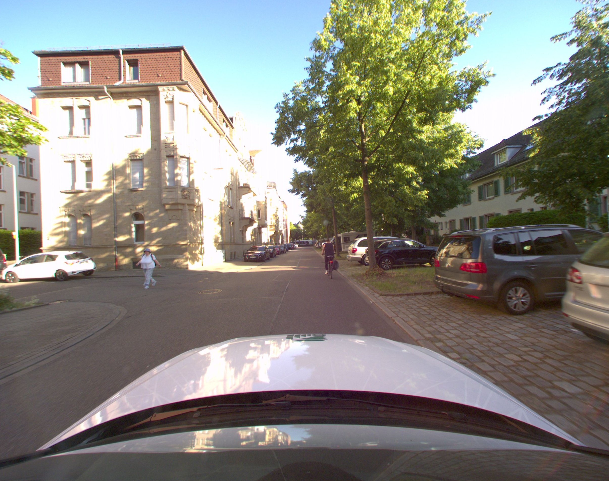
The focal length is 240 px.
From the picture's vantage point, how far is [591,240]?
3147mm

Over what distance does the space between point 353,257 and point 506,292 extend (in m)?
10.4

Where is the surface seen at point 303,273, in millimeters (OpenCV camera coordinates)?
(-61, 1613, 12115)

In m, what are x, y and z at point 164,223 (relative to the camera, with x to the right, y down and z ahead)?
(-9.17, -1.10, 15.98)

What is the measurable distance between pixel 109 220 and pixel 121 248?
197 centimetres

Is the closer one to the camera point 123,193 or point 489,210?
point 123,193

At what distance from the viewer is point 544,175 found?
311 inches

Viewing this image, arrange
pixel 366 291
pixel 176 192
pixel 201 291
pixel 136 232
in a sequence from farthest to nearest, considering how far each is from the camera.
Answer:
pixel 136 232 > pixel 176 192 > pixel 201 291 > pixel 366 291

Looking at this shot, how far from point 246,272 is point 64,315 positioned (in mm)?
8077

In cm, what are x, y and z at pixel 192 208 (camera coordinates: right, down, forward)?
(-756, -212, 1636)

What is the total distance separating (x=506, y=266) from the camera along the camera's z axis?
4610 mm

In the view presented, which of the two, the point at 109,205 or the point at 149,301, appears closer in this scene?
the point at 149,301

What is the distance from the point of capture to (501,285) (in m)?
4.63

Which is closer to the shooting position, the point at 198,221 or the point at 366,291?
the point at 366,291

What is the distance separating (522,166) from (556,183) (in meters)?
1.17

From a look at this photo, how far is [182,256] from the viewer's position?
1591 centimetres

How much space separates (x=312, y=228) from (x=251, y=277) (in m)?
38.7

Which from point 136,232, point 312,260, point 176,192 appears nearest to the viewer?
point 176,192

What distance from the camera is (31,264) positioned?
12.6m

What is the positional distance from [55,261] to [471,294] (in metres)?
18.0

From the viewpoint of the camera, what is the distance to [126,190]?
16.0 metres

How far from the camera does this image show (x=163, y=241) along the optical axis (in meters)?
16.0

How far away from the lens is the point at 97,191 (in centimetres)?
1588
